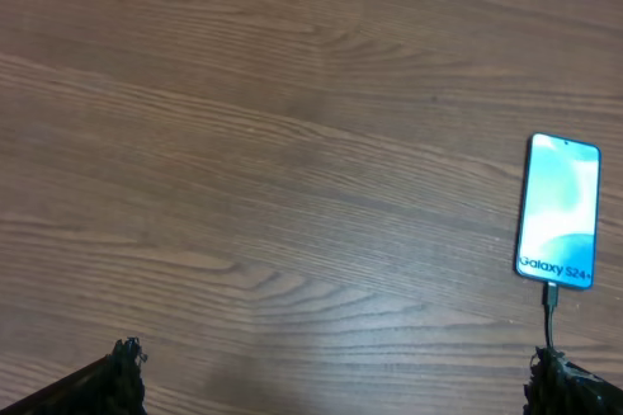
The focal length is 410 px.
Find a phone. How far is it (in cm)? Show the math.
Position in the image: (556, 255)
Opposite edges: (522, 207), (597, 215)
Span in pixels = sqrt((597 - 522)^2 + (215 - 207)^2) = 75 px
Physical span ≈ 7.6 cm
Distance = focal length * physical span / span in pixels = 410 * 7.6 / 75 = 41.5 cm
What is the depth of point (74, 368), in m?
0.356
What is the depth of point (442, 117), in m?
0.446
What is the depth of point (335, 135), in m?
0.432
